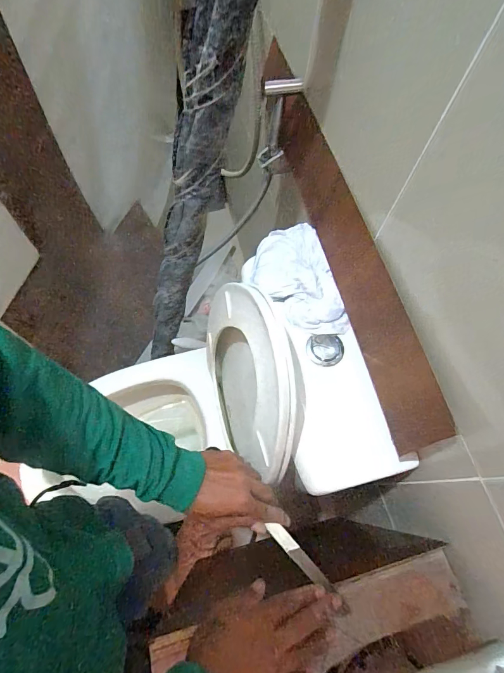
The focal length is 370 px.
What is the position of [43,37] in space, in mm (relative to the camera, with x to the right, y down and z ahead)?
(-433, -621, 759)

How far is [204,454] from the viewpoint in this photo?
489 mm

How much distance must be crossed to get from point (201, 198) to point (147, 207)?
58.4 centimetres

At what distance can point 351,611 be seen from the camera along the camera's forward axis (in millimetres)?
459

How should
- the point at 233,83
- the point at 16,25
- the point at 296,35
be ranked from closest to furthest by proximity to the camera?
the point at 233,83, the point at 296,35, the point at 16,25

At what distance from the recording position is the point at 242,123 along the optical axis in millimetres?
816

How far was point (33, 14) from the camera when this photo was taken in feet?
2.382

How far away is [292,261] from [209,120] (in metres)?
0.221

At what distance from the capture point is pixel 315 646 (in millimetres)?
418

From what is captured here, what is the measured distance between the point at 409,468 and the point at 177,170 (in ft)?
1.712

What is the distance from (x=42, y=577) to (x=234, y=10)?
52.8 cm

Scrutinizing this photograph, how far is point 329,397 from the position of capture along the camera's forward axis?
526 mm

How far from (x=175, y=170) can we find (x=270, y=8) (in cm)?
33.1

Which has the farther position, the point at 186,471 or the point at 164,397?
the point at 164,397

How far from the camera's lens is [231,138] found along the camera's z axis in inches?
33.39

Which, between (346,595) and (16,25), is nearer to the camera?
(346,595)

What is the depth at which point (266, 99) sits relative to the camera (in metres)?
0.598

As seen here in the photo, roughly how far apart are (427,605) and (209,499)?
1.005 feet

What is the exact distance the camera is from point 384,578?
47.8 cm

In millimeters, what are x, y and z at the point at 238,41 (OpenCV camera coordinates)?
(-14, -302, 374)

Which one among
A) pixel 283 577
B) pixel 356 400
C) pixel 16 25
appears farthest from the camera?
pixel 16 25

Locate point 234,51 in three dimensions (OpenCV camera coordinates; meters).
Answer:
(-0.018, -0.299, 0.383)

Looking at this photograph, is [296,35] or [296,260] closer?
[296,260]
